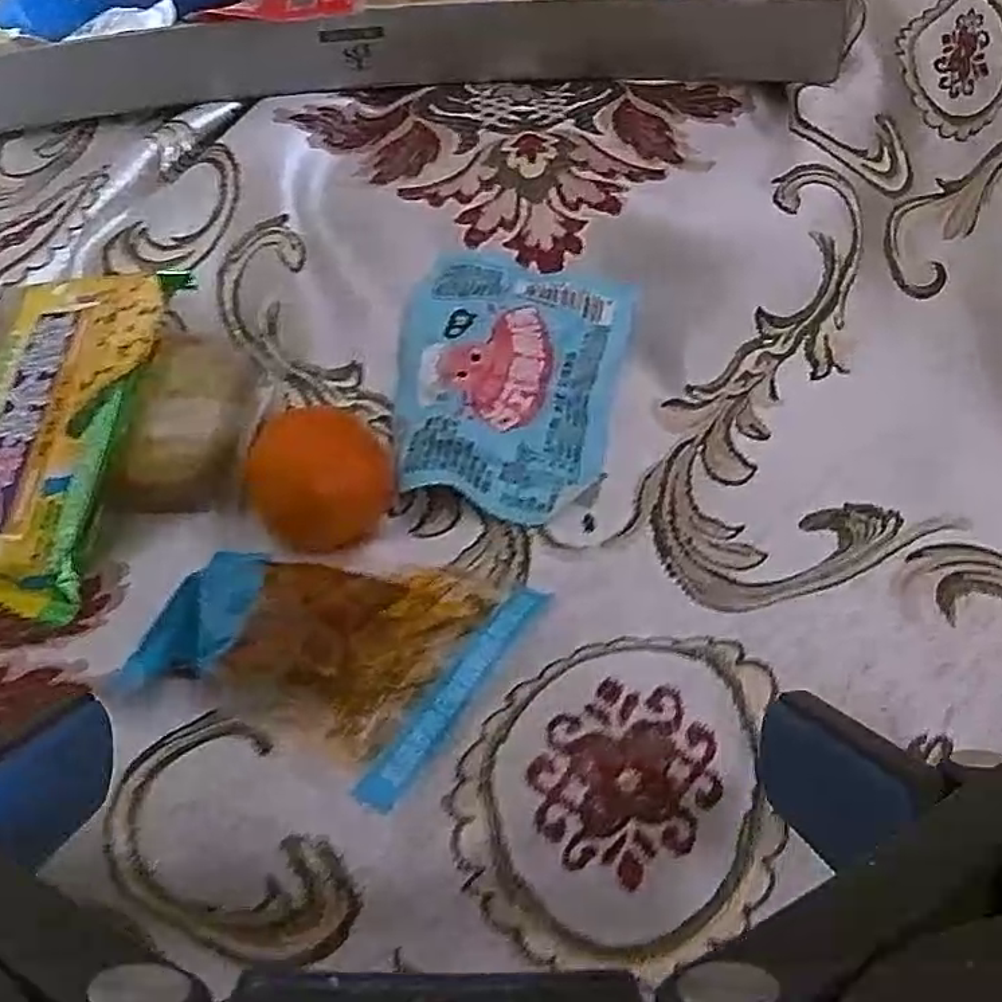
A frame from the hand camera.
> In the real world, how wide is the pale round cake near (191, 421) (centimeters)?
3.2 cm
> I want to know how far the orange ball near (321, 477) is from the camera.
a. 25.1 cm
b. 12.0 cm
a.
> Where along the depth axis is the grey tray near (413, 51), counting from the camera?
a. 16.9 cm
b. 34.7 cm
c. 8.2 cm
b.
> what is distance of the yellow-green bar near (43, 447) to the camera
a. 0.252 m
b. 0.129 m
a.
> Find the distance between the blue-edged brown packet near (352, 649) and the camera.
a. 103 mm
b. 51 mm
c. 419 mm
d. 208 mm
d.
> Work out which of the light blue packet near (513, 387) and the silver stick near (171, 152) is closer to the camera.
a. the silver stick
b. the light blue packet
b.
